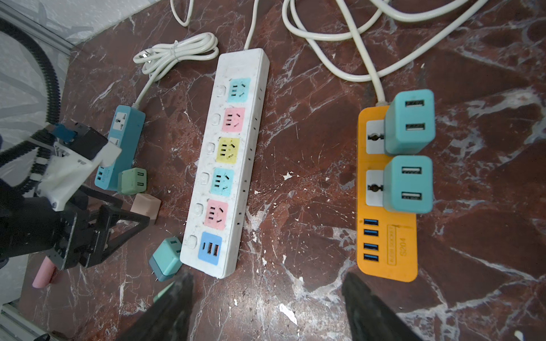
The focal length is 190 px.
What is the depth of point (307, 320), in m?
0.226
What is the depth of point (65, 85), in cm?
57.8
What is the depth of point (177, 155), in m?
0.351
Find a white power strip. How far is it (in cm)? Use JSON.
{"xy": [211, 242], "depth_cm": 25.8}
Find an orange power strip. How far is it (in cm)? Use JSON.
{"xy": [385, 230], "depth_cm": 18.4}
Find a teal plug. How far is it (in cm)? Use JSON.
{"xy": [408, 171], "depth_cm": 14.7}
